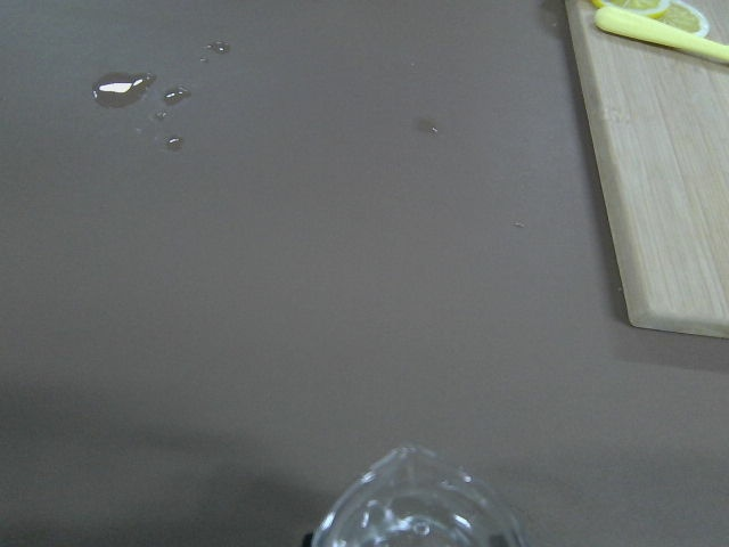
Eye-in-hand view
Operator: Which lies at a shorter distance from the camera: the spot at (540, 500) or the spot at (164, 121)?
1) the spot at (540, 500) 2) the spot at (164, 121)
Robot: 1)
